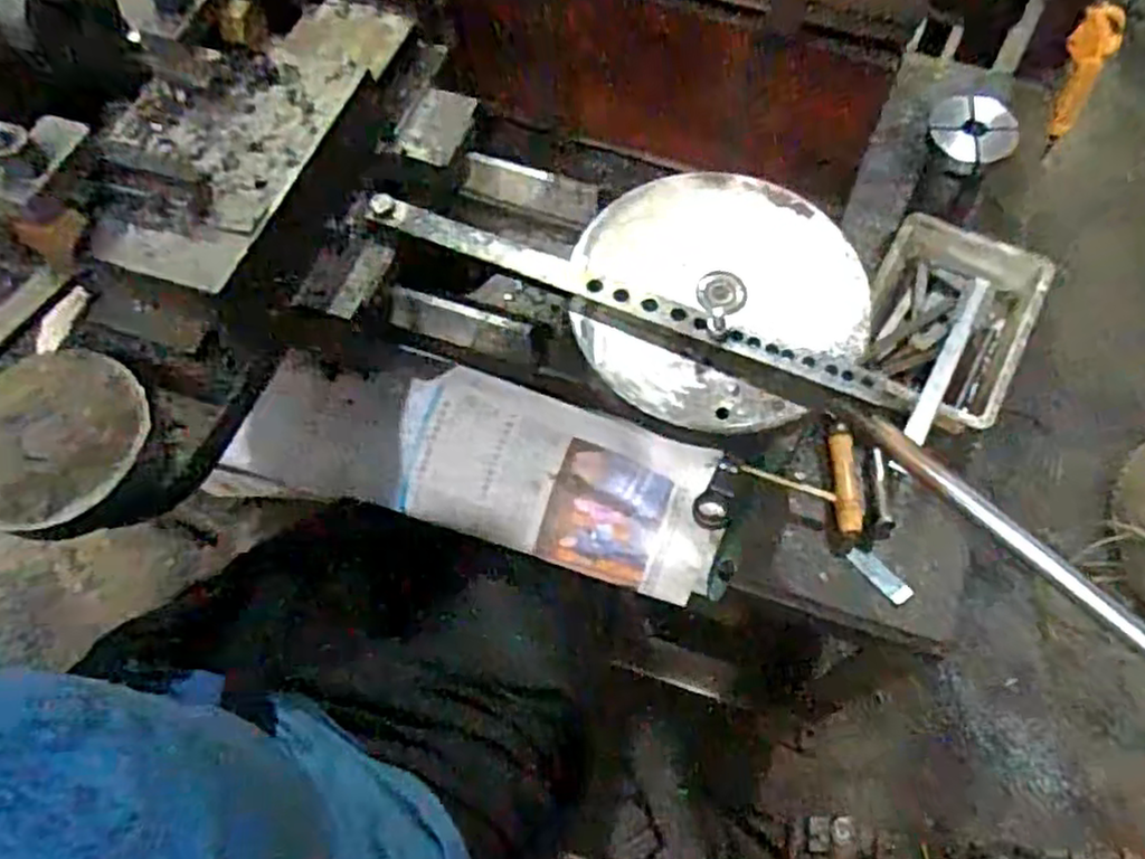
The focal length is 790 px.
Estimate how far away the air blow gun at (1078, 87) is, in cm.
77.9
